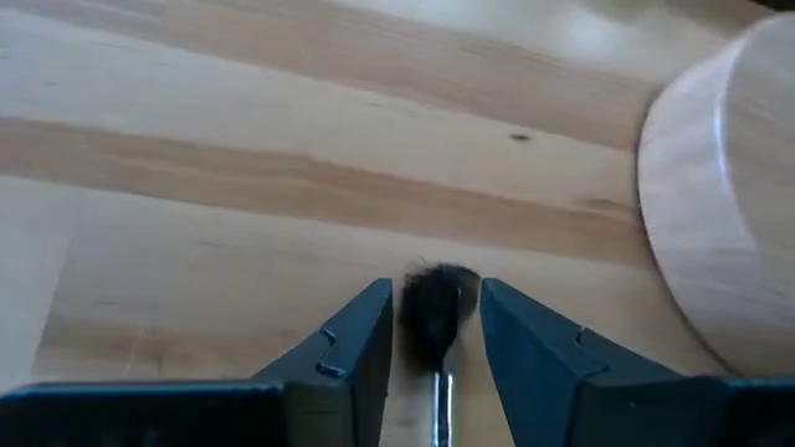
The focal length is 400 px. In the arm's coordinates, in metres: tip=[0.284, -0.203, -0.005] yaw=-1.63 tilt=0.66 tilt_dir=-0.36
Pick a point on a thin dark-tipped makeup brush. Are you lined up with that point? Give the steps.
Thin dark-tipped makeup brush: pixel (437, 312)
Where the gripper would land, going straight down: (429, 298)
Error right in the picture ≈ 0.003 m
Error up in the picture ≈ -0.004 m
Picture right, in the arm's axes = (cos(yaw), sin(yaw)) = (cos(-1.63), sin(-1.63)) = (-0.059, -0.998)
Picture up, in the arm's axes = (-sin(yaw), cos(yaw)) = (0.998, -0.059)
Move = error right · picture right + error up · picture up = 0.003 · (-0.059, -0.998) + (-0.004) · (0.998, -0.059) = (-0.004, -0.003) m
Target = tip + move = (0.284, -0.203) + (-0.004, -0.003) = (0.280, -0.206) m
Distance to move = √((-0.004)² + (-0.003)²) = 0.005 m
Lined up (within 0.02 m)? 0.005 < 0.02, so yes
